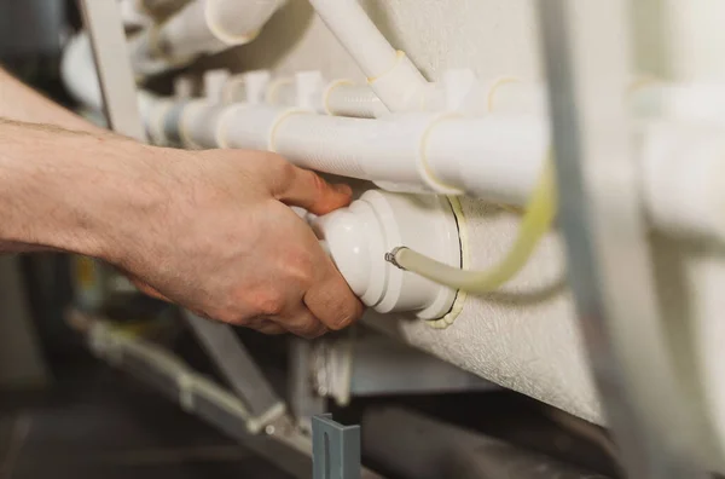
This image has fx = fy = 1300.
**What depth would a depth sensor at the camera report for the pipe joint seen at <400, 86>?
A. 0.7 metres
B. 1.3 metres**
B

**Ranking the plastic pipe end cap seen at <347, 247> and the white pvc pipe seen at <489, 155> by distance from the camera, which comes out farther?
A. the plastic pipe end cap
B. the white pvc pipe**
A

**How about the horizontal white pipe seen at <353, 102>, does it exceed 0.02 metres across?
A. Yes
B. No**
A

